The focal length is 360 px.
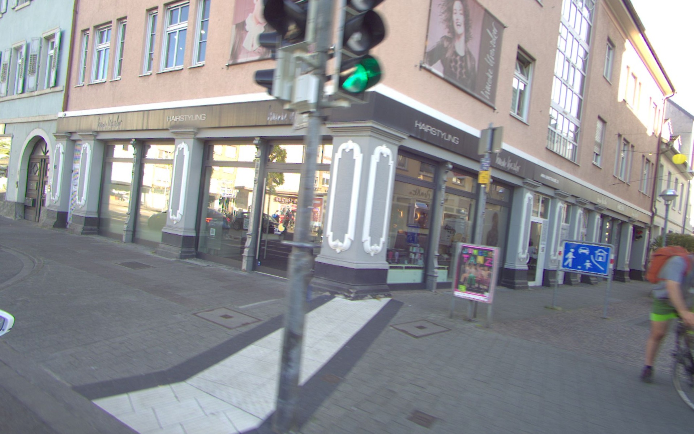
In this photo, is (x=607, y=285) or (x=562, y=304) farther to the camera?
(x=607, y=285)

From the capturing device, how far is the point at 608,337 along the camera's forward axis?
598 cm

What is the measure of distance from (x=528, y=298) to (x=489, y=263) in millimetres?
4107

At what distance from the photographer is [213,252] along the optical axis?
32.4 feet

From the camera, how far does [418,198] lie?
11.5m

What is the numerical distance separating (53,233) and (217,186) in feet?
21.5

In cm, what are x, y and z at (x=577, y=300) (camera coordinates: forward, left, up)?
(982, -629, -195)

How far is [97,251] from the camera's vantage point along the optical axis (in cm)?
894

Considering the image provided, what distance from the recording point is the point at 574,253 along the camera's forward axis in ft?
26.7

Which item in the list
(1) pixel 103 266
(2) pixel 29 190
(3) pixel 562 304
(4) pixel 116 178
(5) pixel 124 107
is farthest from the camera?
(2) pixel 29 190

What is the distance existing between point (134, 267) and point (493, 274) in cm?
705

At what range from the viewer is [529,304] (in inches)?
324

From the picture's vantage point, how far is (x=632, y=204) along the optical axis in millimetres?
18386

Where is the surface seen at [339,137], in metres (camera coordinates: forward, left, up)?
(6.94, 0.18, 1.67)

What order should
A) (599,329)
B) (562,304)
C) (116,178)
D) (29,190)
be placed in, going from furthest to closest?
(29,190), (116,178), (562,304), (599,329)

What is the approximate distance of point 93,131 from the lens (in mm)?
11505

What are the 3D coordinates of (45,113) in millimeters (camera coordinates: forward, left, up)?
(13425, 11426, 4095)

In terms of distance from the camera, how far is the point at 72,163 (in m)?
12.6

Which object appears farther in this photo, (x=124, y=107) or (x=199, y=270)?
(x=124, y=107)

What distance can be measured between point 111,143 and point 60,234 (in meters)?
3.16

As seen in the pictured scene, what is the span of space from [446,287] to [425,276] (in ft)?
2.74

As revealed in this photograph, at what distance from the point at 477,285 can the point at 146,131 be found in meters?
9.65

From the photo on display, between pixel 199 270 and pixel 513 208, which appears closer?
pixel 199 270
